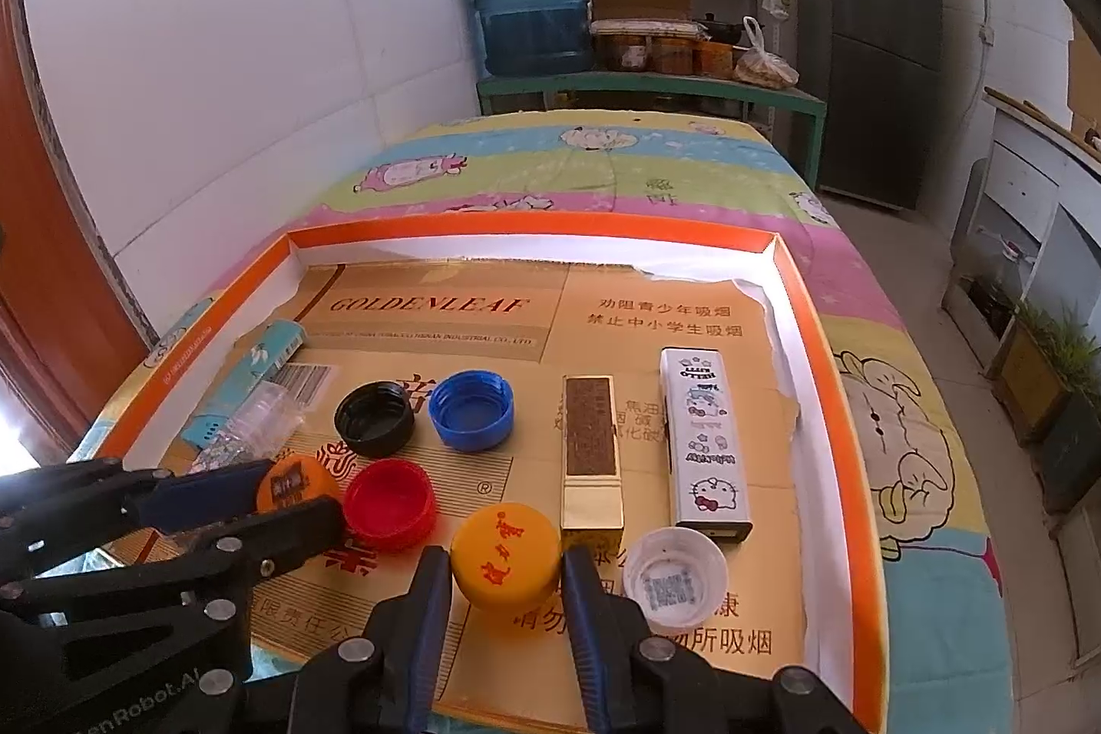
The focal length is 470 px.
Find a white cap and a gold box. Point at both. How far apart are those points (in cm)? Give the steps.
White cap: pixel (673, 567), depth ≈ 12.7 cm
Gold box: pixel (592, 502), depth ≈ 13.2 cm
Gap in the image plane ≈ 3.0 cm
Depth gap = 13.2 - 12.7 = 0.5 cm
Straight-line distance = √(gap in the image plane² + depth gap²) = √(3.0² + 0.5²) = 3.0 cm
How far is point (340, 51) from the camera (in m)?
0.413
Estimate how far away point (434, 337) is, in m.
0.218
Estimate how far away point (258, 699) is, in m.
0.066
